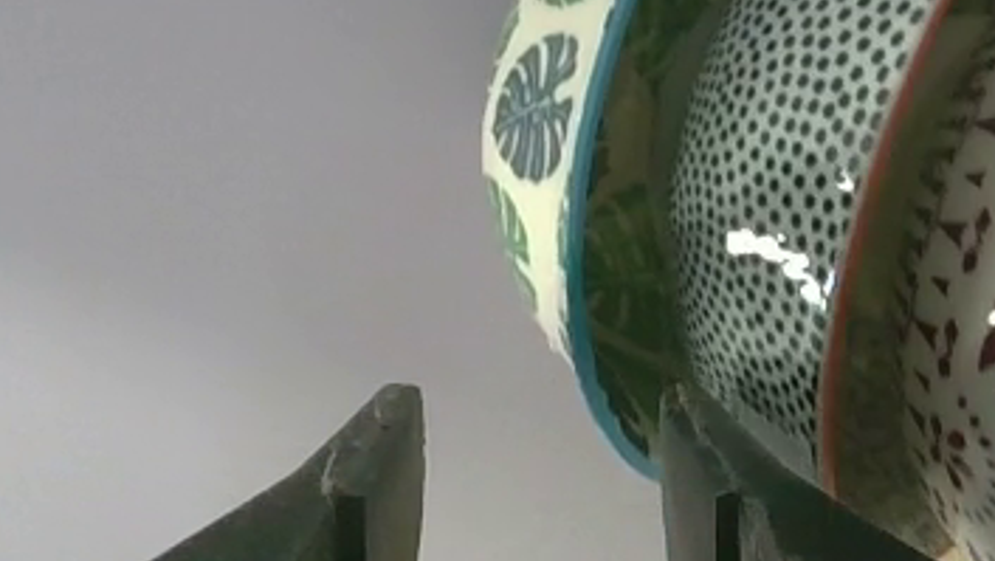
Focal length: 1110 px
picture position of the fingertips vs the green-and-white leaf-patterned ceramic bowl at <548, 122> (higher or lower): lower
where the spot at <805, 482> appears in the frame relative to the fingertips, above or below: below
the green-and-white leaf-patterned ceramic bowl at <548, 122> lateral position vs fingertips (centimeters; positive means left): -0.1
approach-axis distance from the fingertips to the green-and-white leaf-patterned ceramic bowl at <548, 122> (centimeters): 3.6
